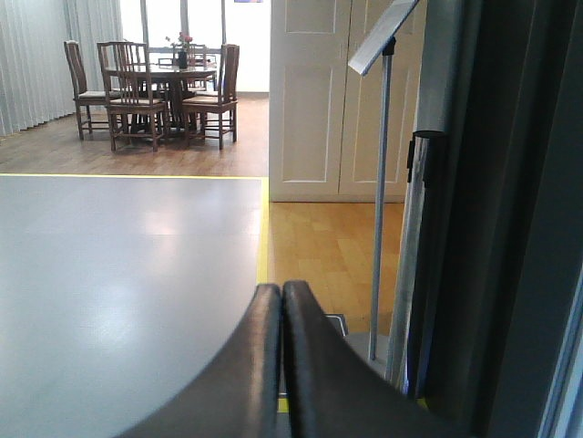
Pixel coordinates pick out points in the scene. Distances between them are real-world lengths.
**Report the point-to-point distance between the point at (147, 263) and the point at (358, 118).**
1.4 meters.

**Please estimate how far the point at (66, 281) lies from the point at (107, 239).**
0.4 meters.

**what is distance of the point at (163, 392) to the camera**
1.4 meters.

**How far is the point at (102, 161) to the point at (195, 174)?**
0.9 meters.

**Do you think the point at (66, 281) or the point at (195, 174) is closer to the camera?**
The point at (66, 281).

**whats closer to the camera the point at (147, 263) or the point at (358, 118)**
The point at (147, 263).

